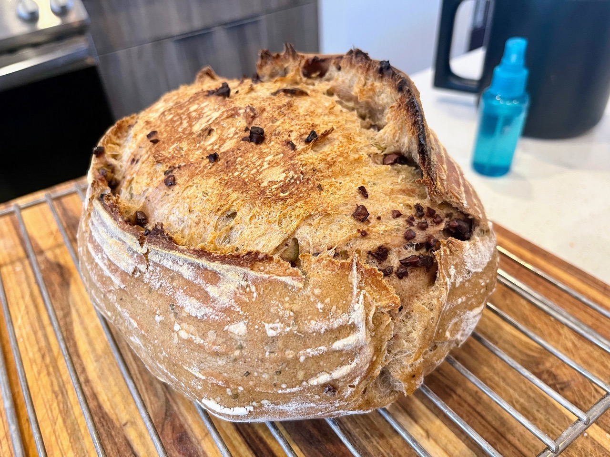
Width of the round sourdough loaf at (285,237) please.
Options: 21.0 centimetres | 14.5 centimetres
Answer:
21.0 centimetres
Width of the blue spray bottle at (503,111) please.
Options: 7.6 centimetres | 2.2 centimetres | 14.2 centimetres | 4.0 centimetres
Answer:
4.0 centimetres
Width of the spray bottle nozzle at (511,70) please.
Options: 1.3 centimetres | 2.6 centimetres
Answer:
2.6 centimetres
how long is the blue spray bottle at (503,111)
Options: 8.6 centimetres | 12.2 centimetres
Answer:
12.2 centimetres
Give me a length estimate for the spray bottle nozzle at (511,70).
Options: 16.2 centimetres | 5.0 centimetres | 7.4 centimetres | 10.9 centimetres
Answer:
5.0 centimetres
